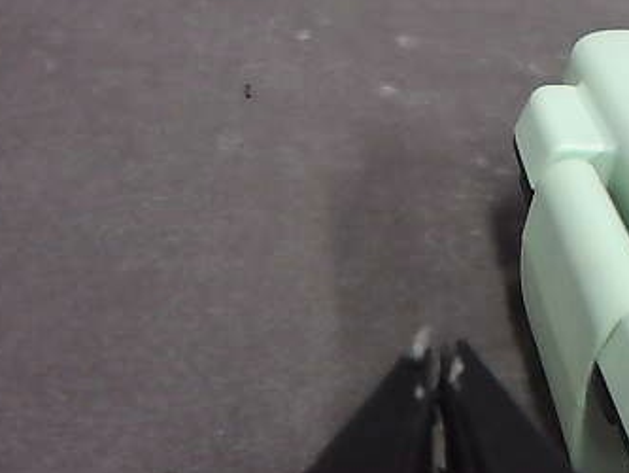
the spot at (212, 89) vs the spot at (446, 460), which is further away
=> The spot at (212, 89).
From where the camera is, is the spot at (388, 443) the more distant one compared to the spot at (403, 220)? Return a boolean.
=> False
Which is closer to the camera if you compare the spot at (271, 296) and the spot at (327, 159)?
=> The spot at (271, 296).
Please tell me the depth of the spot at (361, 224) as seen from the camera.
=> 364 mm.
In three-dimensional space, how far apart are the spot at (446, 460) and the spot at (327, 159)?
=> 301 mm.
